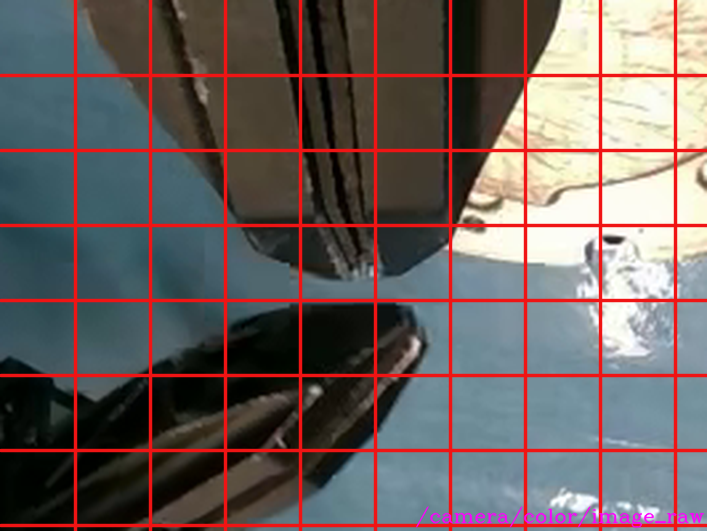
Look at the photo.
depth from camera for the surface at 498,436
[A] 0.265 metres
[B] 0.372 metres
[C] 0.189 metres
A
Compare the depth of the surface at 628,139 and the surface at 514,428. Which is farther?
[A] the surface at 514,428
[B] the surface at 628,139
A
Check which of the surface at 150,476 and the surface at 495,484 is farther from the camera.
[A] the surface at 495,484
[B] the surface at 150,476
A
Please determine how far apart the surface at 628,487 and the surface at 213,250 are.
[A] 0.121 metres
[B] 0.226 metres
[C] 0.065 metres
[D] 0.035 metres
A
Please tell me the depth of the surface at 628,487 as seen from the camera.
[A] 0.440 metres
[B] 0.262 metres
B
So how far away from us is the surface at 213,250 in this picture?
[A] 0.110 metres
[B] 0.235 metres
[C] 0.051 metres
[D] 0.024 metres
B
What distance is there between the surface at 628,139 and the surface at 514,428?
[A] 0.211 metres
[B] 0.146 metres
B
